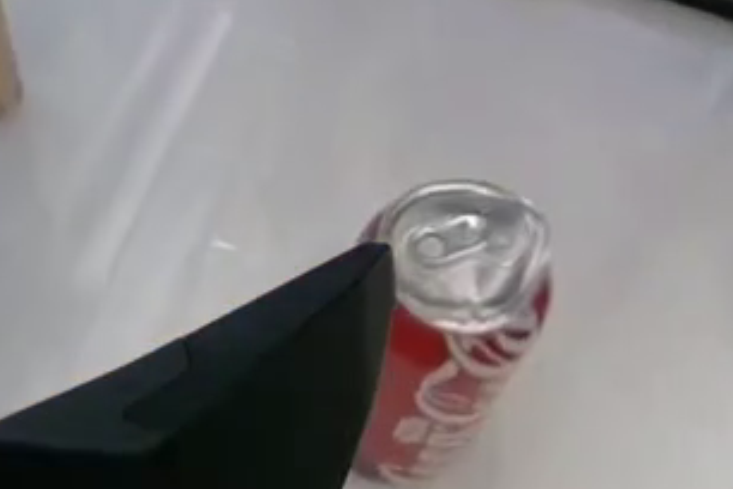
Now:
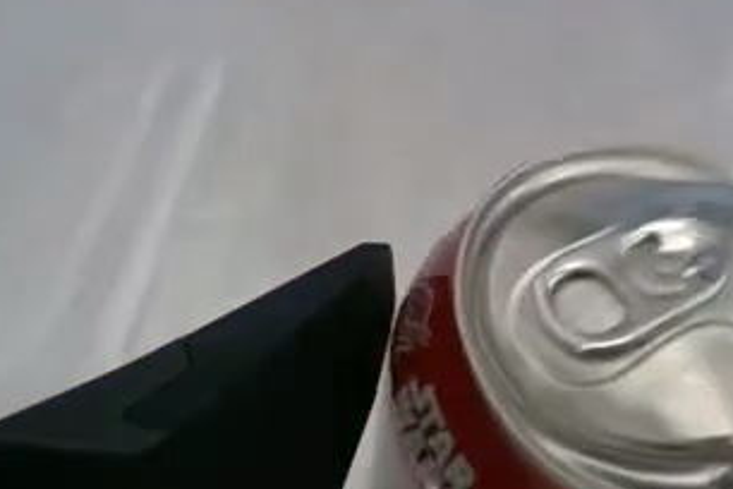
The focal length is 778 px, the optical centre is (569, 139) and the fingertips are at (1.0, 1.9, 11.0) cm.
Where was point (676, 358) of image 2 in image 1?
[460, 270]
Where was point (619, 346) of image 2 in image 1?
[439, 263]
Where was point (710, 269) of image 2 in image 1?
[482, 237]
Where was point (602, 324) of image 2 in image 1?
[436, 254]
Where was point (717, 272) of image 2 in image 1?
[484, 239]
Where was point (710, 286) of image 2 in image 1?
[480, 244]
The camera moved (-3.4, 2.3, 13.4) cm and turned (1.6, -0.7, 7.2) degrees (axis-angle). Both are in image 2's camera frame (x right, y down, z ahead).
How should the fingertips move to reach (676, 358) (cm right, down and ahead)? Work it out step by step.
Same point in image 1: (460, 270)
Lens distortion: small
Without the rotation = (460, 270) rotated by (-1.6, 0.7, -7.2) degrees = (488, 304)
Disparity in x = 488 - 676 = -188 px
Pixels from centre = 488 - 569 = -81 px
Depth = (focal length * move right - pixels from centre * move ahead) / disparity = (778 * (-3.4) - (-81) * 13.4) / (-188) = (-2645.2 - (-1085.4)) / (-188) = -1559.8 / (-188) = 8.3 cm
Right of the camera = (x - centre x) * depth / focal length = (676 - 569) * 8.3 / 778 = 1.1 cm
Down from the camera = (y - centre y) * depth / focal length = (358 - 139) * 8.3 / 778 = 2.3 cm
Offset = (right, down, depth) - fingertips = (1.1, 2.3, 8.3) - (1.0, 1.9, 11.0) = (0.1, 0.4, -2.7) cm
If I closed now, would that point be between the fingertips? maybe
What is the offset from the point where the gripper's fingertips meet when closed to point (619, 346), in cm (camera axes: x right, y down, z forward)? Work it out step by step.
Same point in image 1: (439, 263)
Lens distortion: small
Without the rotation = (439, 263) rotated by (-1.6, 0.7, -7.2) degrees = (466, 300)
Disparity in x = 466 - 619 = -153 px
Pixels from centre = 466 - 569 = -103 px
Depth = (focal length * move right - pixels from centre * move ahead) / disparity = (778 * (-3.4) - (-103) * 13.4) / (-153) = (-2645.2 - (-1380.2)) / (-153) = -1265 / (-153) = 8.3 cm
Right of the camera = (x - centre x) * depth / focal length = (619 - 569) * 8.3 / 778 = 0.5 cm
Down from the camera = (y - centre y) * depth / focal length = (346 - 139) * 8.3 / 778 = 2.2 cm
Offset = (right, down, depth) - fingertips = (0.5, 2.2, 8.3) - (1.0, 1.9, 11.0) = (-0.5, 0.3, -2.7) cm
If I closed now, would that point be between the fingertips? maybe
